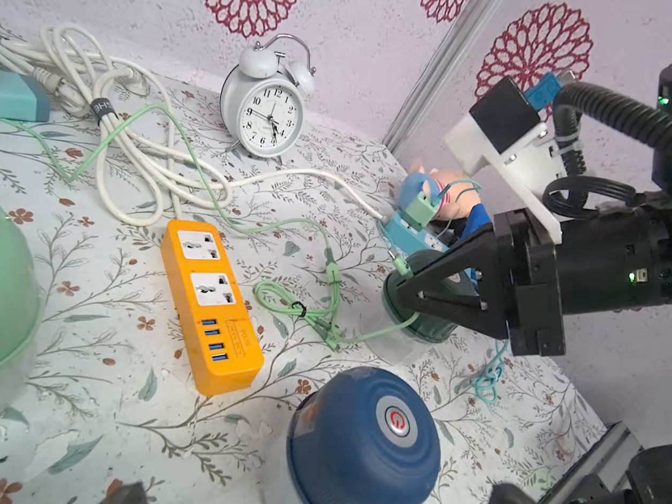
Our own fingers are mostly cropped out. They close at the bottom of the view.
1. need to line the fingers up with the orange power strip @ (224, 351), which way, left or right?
left
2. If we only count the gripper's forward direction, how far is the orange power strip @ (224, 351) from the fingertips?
166 millimetres
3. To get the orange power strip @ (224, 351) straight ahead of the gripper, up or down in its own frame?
down
